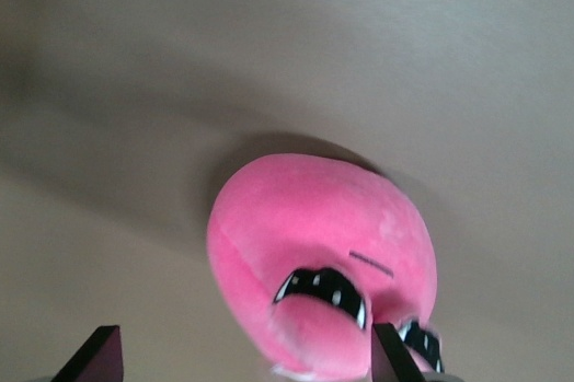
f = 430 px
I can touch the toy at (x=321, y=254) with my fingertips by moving 3.9 centimeters right, 0.5 centimeters up and 8.3 centimeters forward.
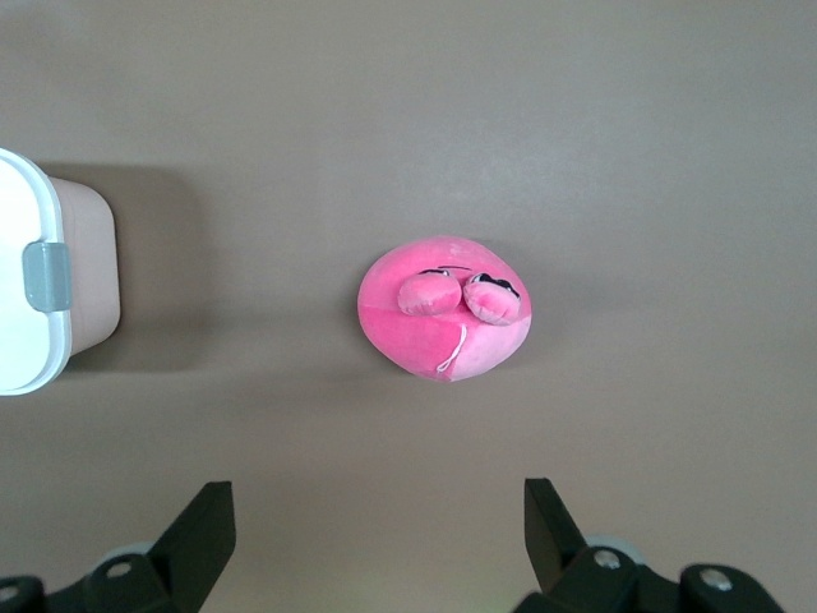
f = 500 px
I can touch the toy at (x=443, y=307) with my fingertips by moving 4.1 centimeters right, 3.0 centimeters up and 26.6 centimeters forward.
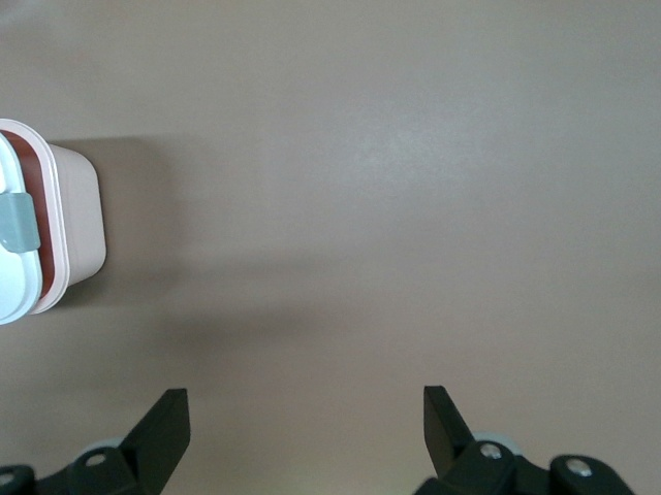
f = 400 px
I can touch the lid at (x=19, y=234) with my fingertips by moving 33.9 centimeters left, 4.3 centimeters up and 29.1 centimeters forward.
